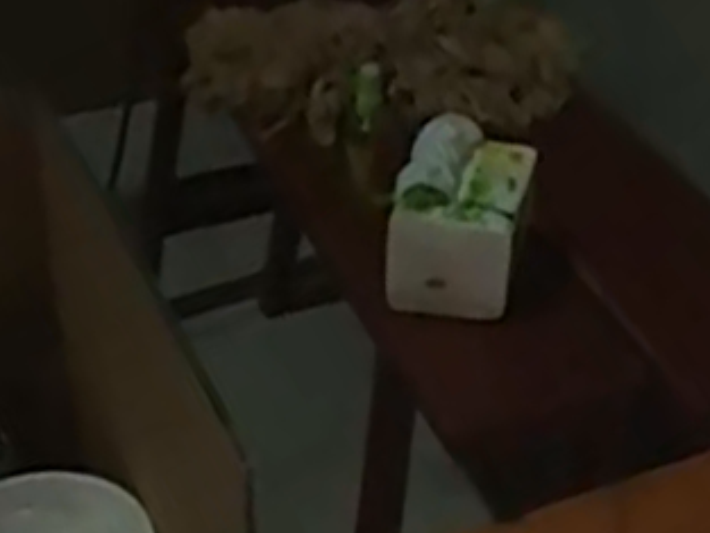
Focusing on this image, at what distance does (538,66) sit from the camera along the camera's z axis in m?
1.321

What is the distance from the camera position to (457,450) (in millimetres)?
1047

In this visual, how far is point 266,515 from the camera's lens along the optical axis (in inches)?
48.62

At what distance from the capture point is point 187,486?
50.28 inches

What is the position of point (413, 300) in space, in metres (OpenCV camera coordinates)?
(0.045, 0.026, 1.031)

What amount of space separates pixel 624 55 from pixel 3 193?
64.0 centimetres

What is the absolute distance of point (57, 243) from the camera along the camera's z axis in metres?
1.055

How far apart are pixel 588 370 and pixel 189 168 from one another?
0.797 m

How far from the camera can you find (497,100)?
4.198 feet

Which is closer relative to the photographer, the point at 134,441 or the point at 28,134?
the point at 28,134

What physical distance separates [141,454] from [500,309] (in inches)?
15.06

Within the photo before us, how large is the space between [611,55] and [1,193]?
629 millimetres

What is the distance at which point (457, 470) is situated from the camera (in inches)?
41.48

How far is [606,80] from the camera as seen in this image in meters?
1.369

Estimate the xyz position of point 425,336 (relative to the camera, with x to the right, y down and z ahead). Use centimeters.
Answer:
(5.4, 5.3, 104.2)

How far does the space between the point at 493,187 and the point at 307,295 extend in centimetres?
81.1

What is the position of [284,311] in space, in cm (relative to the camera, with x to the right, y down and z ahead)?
(-8.9, 6.0, 181.0)

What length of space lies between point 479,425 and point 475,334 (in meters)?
0.069

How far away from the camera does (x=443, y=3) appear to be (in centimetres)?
132.0
